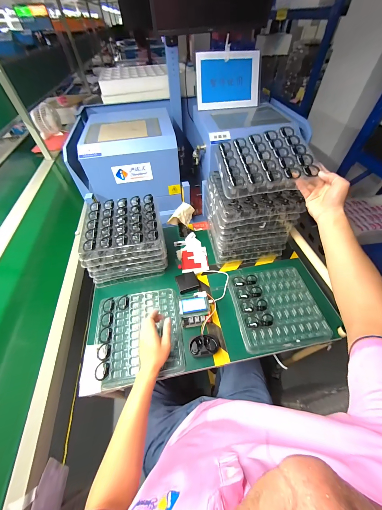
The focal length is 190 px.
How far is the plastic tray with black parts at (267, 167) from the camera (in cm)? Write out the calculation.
Edge pixels: (219, 174), (311, 152)
Physical size ≈ 27.7 cm
Size in pixels = √((311 - 219)² + (174 - 152)²) = 95 px
Distance from the camera = focal length × physical size / size in pixels = 190 × 27.7 / 95 = 55.4 cm
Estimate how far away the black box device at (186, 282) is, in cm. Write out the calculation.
Edge pixels: (178, 287), (198, 280)
Physical size ≈ 8.0 cm
Size in pixels = √((198 - 178)² + (287 - 280)²) = 21 px
Distance from the camera = focal length × physical size / size in pixels = 190 × 8.0 / 21 = 72.4 cm
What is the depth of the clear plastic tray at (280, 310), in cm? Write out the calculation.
Edge pixels: (241, 335), (324, 316)
Physical size ≈ 28.6 cm
Size in pixels = √((324 - 241)² + (335 - 316)²) = 85 px
Distance from the camera = focal length × physical size / size in pixels = 190 × 28.6 / 85 = 63.9 cm
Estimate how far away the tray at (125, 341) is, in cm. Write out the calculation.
Edge pixels: (124, 295), (124, 388)
Physical size ≈ 29.3 cm
Size in pixels = 388 - 295 = 93 px
Distance from the camera = focal length × physical size / size in pixels = 190 × 29.3 / 93 = 59.9 cm
